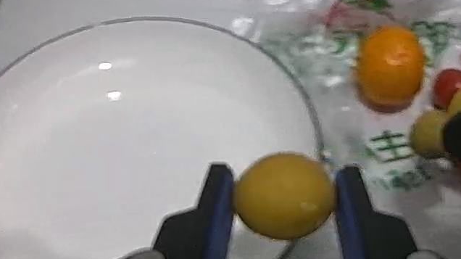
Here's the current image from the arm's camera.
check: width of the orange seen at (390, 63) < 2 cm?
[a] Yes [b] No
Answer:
b
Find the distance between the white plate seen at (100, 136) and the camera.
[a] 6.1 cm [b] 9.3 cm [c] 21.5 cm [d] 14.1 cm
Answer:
c
